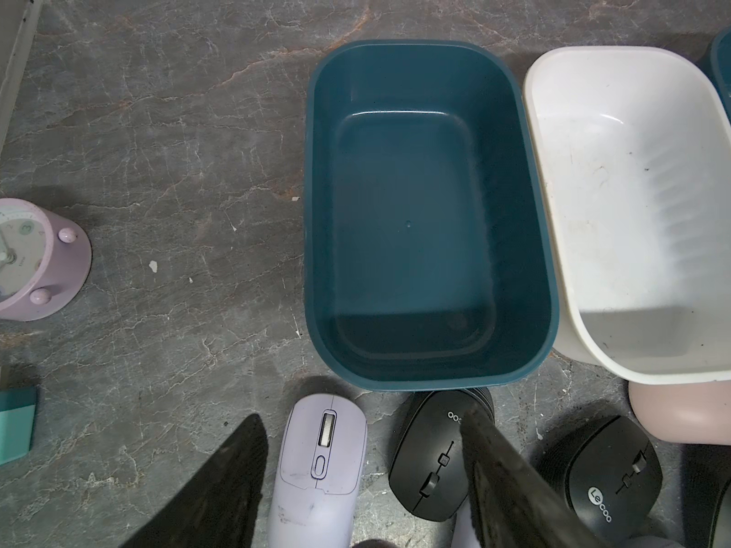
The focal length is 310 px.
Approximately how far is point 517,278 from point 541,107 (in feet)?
0.57

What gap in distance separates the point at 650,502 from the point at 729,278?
0.17 metres

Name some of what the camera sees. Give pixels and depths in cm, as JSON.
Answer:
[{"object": "lilac mouse", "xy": [319, 470], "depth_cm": 20.2}, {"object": "round alarm clock", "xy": [8, 257], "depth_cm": 23.0}]

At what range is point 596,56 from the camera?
0.25 metres

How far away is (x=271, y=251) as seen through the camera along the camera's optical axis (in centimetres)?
26.6

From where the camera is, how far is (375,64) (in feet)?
0.82

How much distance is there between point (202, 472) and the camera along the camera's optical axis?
6.5cm

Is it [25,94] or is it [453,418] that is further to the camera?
[25,94]

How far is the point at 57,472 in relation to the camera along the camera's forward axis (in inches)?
8.91

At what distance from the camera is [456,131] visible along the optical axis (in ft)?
0.96

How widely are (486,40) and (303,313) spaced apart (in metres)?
0.33

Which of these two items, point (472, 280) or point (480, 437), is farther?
point (472, 280)

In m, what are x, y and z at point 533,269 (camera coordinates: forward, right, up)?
(0.216, 0.118, 0.003)

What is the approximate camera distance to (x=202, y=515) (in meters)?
0.06

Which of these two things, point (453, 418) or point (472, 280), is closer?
point (453, 418)

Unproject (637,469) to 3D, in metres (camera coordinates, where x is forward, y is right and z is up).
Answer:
(0.220, 0.191, -0.128)

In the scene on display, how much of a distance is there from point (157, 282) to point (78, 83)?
0.703 feet

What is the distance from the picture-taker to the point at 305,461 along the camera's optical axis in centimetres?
20.5
